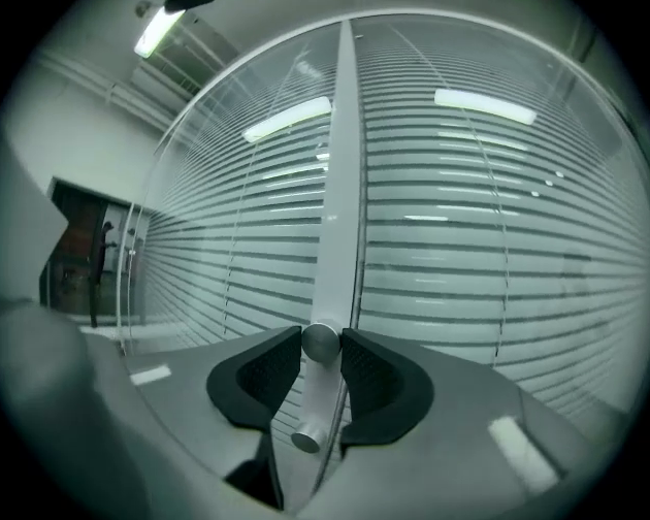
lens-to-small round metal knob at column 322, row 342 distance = 0.114 m
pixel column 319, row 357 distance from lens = 0.112 m
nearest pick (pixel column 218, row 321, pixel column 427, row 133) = pixel column 427, row 133
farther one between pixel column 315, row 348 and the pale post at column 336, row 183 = the pale post at column 336, row 183
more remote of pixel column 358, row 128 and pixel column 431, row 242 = pixel column 358, row 128
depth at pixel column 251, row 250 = 0.195 m
